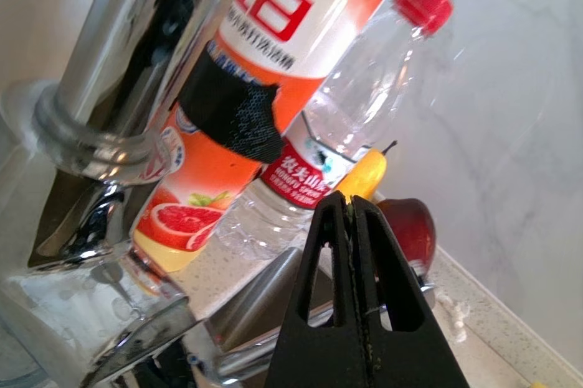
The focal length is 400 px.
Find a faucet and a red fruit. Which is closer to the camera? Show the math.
Faucet: pixel (57, 306), depth ≈ 11.4 cm
Red fruit: pixel (182, 222), depth ≈ 21.1 cm
Comparison: 11.4 < 21.1
Closer: faucet
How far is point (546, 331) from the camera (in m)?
0.456
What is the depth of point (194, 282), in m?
0.246
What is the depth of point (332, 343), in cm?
8.0
